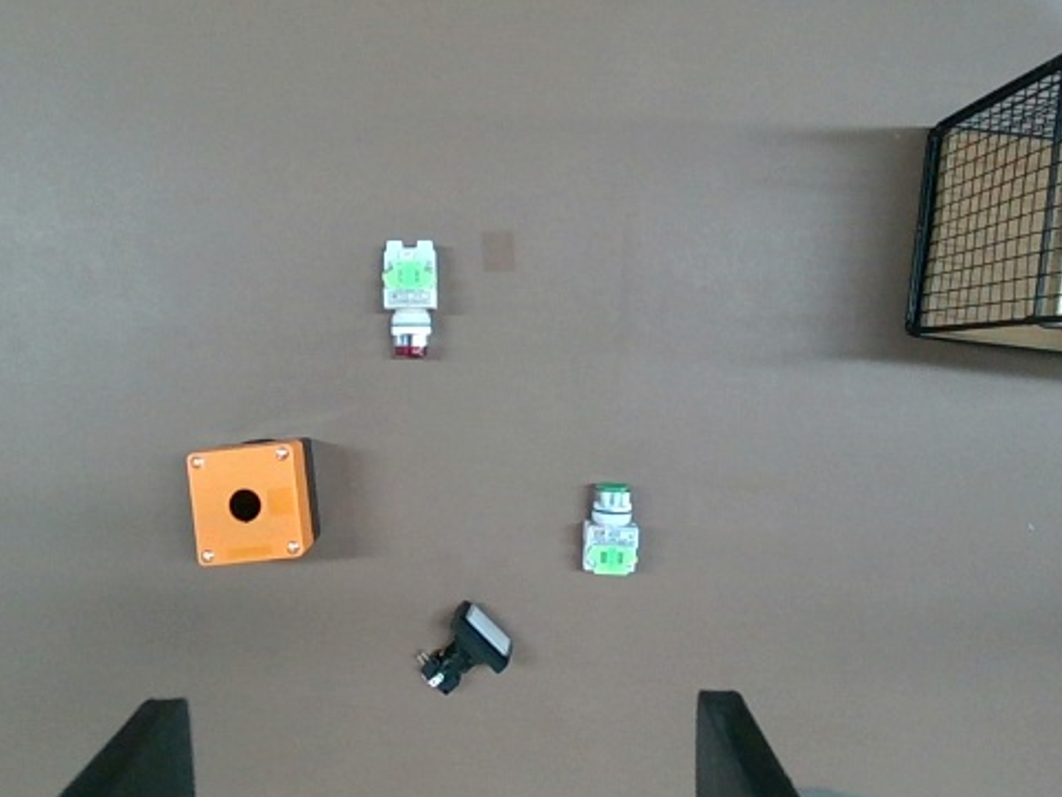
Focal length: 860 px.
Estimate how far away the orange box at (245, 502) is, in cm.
56.9
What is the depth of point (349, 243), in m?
0.63
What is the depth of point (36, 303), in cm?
62.5
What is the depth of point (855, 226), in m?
0.64
